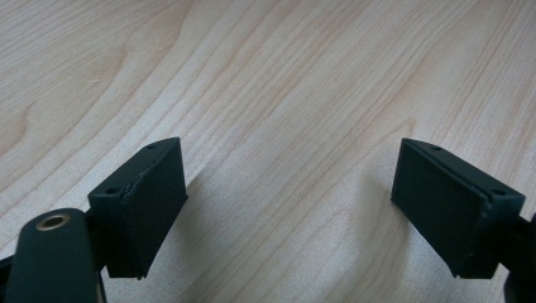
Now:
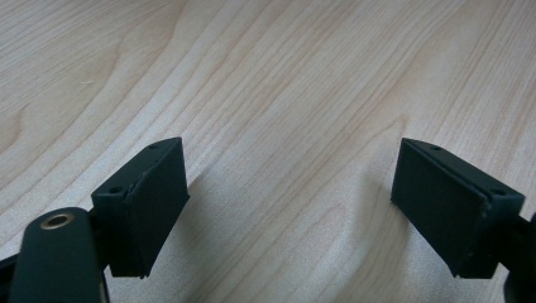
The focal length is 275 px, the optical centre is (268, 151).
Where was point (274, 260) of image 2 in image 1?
[280, 263]
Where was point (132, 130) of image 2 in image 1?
[138, 130]
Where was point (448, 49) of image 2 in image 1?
[456, 53]
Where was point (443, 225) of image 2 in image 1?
on the gripper
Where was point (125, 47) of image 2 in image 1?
[132, 46]
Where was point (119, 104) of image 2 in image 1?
[125, 103]
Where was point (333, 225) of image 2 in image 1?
[339, 228]
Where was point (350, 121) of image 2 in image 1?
[357, 124]
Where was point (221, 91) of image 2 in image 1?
[228, 92]
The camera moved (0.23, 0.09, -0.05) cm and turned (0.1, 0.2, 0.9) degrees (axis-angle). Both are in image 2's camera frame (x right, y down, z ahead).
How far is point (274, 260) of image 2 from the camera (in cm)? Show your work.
Match in image 1: (280, 263)
Lens distortion: small
Without the rotation = (280, 263) rotated by (-0.1, -0.2, -0.9) degrees = (281, 263)
Shift in x = 281 - 274 = 7 px, too small to triangulate
Depth: about 9.2 cm
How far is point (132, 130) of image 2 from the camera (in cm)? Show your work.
Match in image 1: (138, 130)
Lens distortion: small
Without the rotation = (138, 130) rotated by (-0.1, -0.2, -0.9) degrees = (137, 133)
Shift in x = 137 - 132 = 5 px, too small to triangulate
Depth: about 11.6 cm
